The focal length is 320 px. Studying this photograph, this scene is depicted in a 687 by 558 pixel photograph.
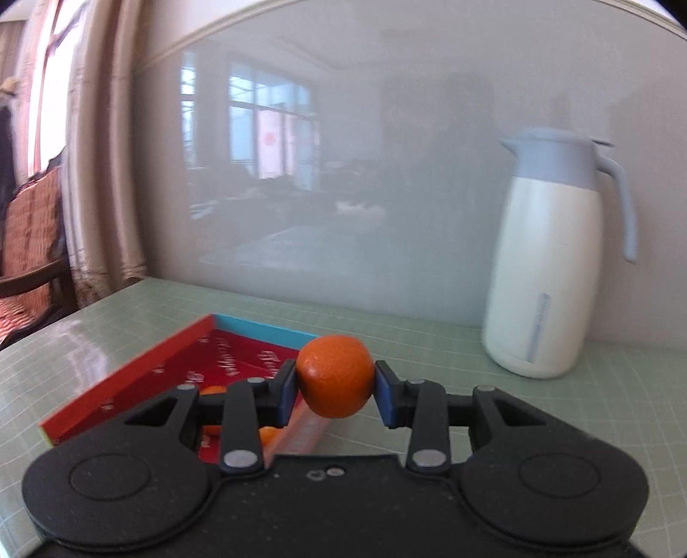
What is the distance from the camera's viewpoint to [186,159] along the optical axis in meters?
0.559

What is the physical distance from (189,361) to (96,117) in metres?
0.647

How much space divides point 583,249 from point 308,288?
411mm

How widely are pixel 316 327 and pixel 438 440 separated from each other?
374 millimetres

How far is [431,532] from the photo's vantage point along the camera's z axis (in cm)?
3.8

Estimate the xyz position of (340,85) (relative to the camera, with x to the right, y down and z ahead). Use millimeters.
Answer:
(6, -304, 402)

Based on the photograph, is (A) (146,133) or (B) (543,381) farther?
(A) (146,133)

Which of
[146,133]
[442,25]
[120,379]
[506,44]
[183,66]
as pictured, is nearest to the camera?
[120,379]

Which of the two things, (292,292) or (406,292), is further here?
(292,292)

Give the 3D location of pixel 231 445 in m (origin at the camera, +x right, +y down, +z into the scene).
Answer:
(-0.023, 0.033, 0.060)

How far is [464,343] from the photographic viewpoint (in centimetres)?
38.1

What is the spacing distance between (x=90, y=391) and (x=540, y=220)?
437 mm

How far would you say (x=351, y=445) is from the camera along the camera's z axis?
0.794 feet

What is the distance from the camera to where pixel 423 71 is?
349 millimetres

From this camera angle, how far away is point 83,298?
24.15 inches

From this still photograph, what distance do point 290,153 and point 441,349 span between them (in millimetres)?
367

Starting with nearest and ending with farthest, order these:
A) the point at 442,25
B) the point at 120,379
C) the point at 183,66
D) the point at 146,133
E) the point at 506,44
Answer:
the point at 120,379 < the point at 506,44 < the point at 442,25 < the point at 183,66 < the point at 146,133

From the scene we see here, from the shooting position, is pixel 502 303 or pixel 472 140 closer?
pixel 502 303

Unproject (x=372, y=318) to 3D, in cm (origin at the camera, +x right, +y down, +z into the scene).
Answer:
(5.0, 3.7, 45.5)

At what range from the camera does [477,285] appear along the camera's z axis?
1.374 feet

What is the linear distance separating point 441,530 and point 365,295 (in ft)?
1.508

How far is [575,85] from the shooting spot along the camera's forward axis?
264 mm

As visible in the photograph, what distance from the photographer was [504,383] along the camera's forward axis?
301mm
